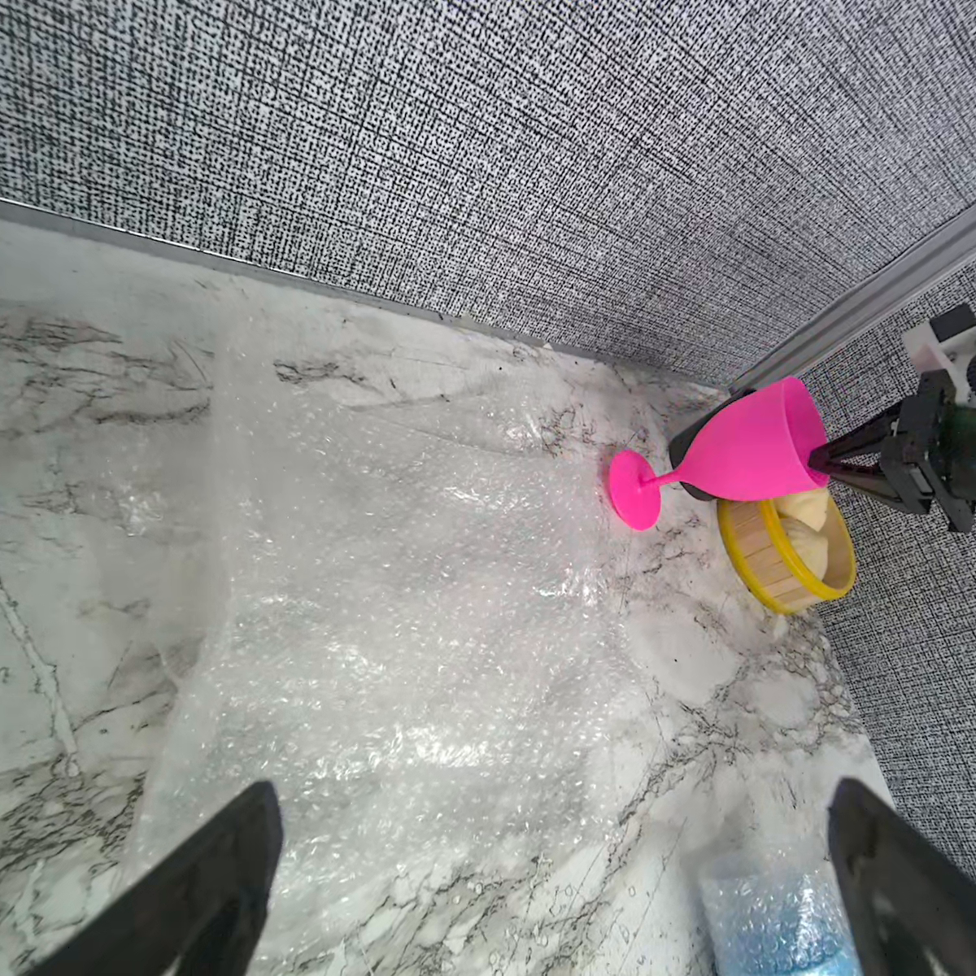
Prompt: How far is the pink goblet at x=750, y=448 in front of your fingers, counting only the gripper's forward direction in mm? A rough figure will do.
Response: 328

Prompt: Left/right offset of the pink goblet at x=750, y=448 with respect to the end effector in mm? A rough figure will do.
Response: 159 to the right

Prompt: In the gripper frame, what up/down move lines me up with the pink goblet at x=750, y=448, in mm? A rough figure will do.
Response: 70 down

